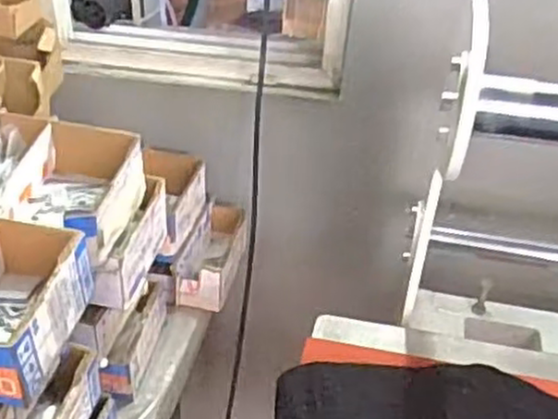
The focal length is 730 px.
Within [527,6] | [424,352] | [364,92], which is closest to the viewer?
[424,352]

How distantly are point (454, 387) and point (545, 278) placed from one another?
0.493 meters

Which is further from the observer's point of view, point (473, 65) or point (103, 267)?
point (103, 267)

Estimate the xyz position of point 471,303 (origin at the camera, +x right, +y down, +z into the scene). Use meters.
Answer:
(0.273, 0.138, 1.061)

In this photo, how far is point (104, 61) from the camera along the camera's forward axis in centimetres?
108.8

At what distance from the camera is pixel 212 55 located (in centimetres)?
107.2

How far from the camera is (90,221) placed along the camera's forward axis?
0.693m

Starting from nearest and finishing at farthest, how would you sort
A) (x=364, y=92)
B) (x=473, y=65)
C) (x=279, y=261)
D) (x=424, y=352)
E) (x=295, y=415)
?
(x=473, y=65)
(x=295, y=415)
(x=424, y=352)
(x=364, y=92)
(x=279, y=261)

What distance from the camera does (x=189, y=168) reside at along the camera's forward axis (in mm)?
1054

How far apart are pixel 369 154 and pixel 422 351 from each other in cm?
33.2

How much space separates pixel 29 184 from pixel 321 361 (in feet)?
1.235

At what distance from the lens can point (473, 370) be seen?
745mm

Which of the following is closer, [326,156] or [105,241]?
[105,241]

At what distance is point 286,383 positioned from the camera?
0.758 metres

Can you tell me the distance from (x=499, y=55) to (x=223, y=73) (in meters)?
0.368

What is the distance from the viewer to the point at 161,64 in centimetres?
108.1

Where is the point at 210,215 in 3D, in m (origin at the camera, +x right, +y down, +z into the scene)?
(-0.109, 0.012, 1.135)

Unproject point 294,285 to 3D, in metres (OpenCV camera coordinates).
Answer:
(0.022, 0.121, 1.145)

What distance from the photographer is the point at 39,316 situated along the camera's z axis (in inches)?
22.41

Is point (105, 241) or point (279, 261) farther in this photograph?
point (279, 261)

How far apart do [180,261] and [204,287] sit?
0.169ft

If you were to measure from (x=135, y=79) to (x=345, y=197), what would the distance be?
14.19 inches

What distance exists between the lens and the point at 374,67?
3.280 feet
